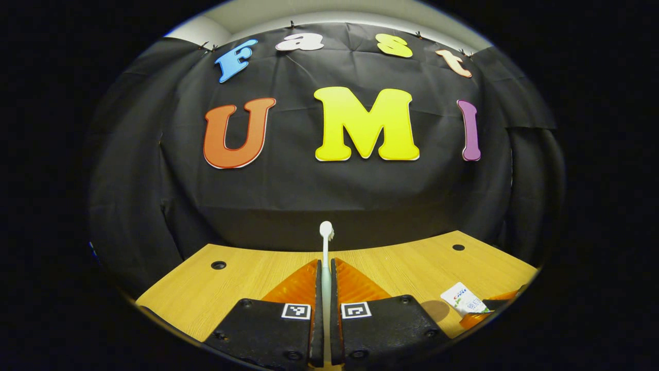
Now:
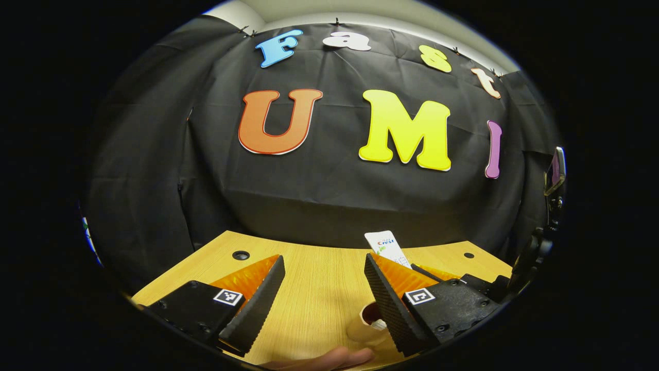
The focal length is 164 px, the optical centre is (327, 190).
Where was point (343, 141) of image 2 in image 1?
[299, 145]
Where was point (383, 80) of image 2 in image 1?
[335, 76]
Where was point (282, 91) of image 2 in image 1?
[239, 104]
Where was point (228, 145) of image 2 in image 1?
[196, 163]
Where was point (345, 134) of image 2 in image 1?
[300, 138]
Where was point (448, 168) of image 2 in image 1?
[416, 156]
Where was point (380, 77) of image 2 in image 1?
[332, 73]
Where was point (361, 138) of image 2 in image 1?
[316, 139]
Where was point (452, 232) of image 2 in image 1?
[437, 223]
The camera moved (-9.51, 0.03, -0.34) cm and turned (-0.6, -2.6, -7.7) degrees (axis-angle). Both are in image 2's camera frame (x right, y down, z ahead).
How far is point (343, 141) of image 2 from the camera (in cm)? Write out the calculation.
Match in image 1: (299, 145)
Lens distortion: too large to triangulate
Depth by eye ≈ 49.6 cm
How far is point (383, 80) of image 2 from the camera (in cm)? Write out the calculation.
Match in image 1: (335, 76)
Lens distortion: too large to triangulate
Depth by eye ≈ 46.6 cm
